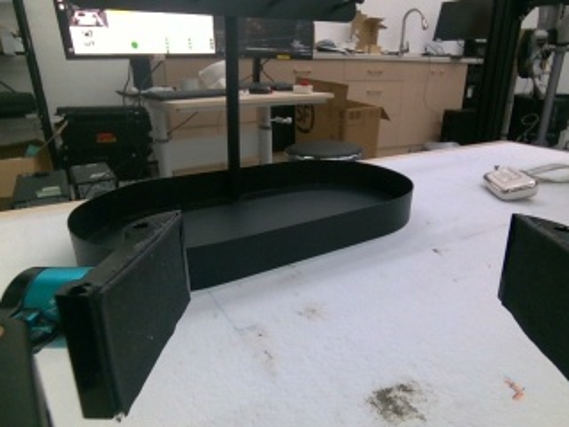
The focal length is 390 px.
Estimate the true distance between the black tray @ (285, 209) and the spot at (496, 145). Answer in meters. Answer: 0.496 meters
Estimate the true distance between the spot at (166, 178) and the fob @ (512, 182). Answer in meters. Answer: 0.362 meters
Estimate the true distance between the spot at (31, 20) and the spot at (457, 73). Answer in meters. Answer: 3.047 meters
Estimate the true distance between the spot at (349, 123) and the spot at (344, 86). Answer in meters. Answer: 0.213 meters
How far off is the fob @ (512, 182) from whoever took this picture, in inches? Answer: 16.0 inches
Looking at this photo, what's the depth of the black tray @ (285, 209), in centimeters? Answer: 38.0 centimeters
